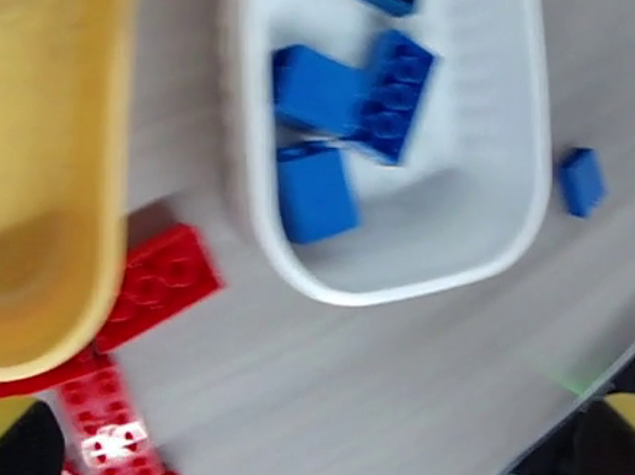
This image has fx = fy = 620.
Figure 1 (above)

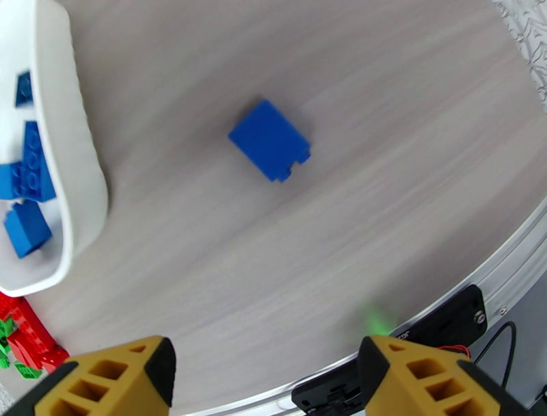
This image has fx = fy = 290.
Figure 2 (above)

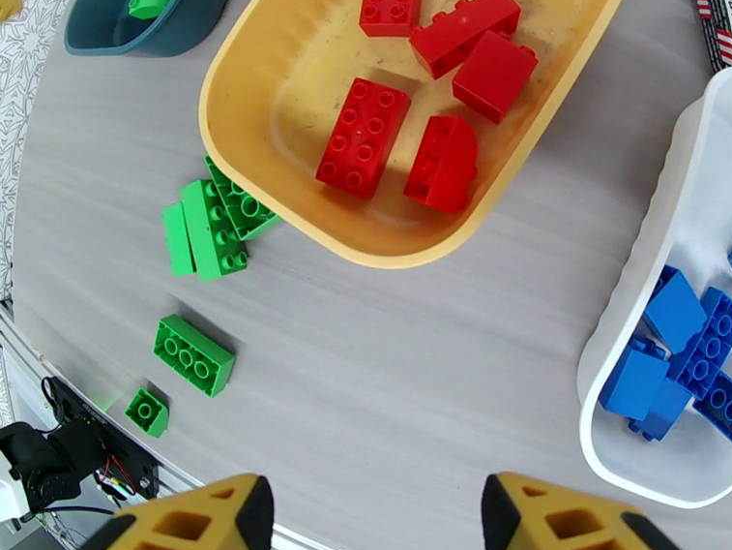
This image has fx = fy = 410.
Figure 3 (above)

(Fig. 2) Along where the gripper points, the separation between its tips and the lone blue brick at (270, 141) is 4.1 in.
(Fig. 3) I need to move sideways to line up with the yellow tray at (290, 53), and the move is 2.4 in left.
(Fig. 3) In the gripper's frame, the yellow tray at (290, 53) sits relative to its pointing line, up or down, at 4.7 in up.
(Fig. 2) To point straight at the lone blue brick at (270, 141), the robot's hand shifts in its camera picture up.
